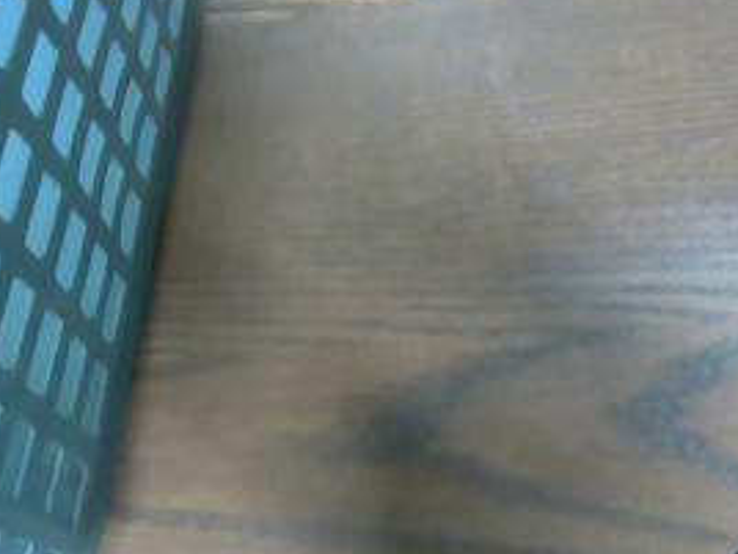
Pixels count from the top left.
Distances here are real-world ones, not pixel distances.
Pixel x=714, y=224 and pixel x=56, y=26 sit about 24.8 cm from each other.
Checking pixel x=505, y=434 against pixel x=56, y=26, the farther from the camera turns out to be pixel x=505, y=434.
Pixel x=703, y=390 lies at roughly 32.7 cm from the camera.
Measured in 3D, the distance from pixel x=703, y=390 to pixel x=128, y=456 is 21.6 cm.
The camera is separated from pixel x=128, y=456 by 35.0 cm.
Pixel x=483, y=343 lies at roughly 34.8 cm from the camera.
The distance between the lens and pixel x=436, y=387 is 34.3 cm.
